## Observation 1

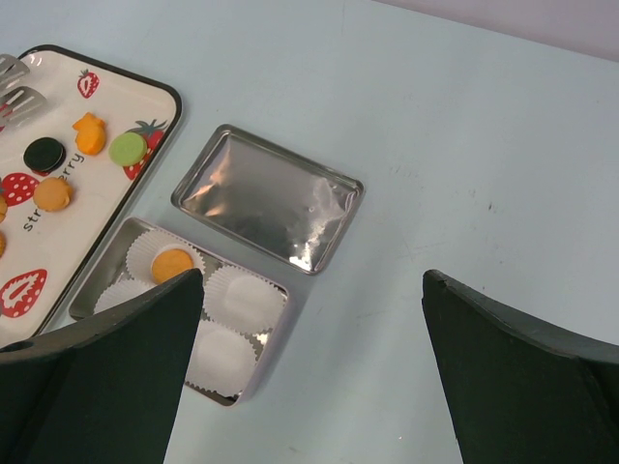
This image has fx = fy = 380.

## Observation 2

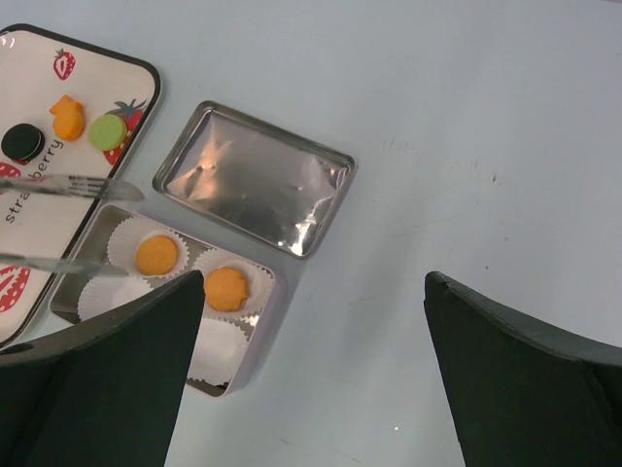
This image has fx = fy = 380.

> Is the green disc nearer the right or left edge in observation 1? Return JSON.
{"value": "left"}
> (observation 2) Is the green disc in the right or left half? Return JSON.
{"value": "left"}
